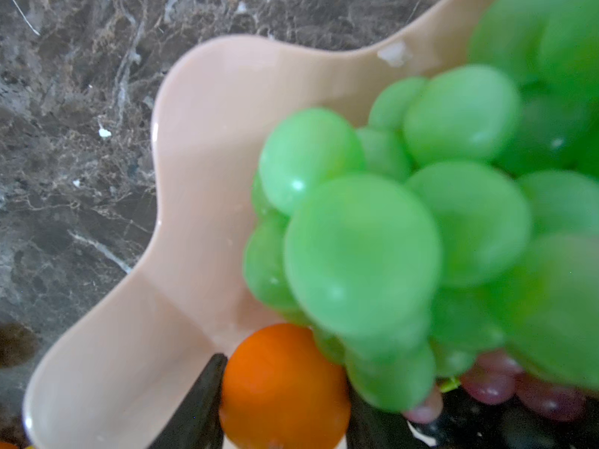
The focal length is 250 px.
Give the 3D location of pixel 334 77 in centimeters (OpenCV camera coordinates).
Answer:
(1.0, -3.9, 7.2)

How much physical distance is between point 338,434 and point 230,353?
2.11 inches

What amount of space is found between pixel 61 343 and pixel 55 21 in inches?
6.43

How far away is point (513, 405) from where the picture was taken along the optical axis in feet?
0.32

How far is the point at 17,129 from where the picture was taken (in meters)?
0.14

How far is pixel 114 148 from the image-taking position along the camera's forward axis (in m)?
0.13

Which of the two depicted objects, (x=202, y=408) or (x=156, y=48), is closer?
(x=202, y=408)

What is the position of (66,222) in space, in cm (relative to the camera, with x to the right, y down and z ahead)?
(-13.4, -0.1, 13.7)

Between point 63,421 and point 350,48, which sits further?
point 350,48

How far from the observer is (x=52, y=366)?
0.07 metres

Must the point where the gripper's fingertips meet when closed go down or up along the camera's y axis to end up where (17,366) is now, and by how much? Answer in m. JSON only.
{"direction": "down", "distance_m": 0.031}

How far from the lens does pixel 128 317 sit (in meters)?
0.08

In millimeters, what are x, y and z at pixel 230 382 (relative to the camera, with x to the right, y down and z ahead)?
(-22, 47, 79)

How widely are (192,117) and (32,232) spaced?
0.15 m

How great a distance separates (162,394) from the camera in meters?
0.09

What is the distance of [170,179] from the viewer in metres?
0.07

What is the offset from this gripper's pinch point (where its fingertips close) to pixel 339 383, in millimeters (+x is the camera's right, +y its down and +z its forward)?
(19, -1, -11)

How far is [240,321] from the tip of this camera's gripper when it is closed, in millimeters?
26

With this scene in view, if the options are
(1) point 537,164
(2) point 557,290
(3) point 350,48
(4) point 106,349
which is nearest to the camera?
(2) point 557,290

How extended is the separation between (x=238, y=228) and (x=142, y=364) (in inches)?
2.18

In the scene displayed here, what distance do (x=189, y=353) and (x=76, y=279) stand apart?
0.10 m

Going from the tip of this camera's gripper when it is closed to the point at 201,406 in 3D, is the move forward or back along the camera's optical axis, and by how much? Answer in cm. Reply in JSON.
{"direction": "back", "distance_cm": 2.8}

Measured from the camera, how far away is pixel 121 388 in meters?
0.08

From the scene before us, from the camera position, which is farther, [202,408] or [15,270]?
[15,270]

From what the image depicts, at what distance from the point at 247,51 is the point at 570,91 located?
0.213ft

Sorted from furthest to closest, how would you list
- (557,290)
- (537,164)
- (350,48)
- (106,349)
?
1. (350,48)
2. (106,349)
3. (537,164)
4. (557,290)

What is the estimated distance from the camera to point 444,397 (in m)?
0.11
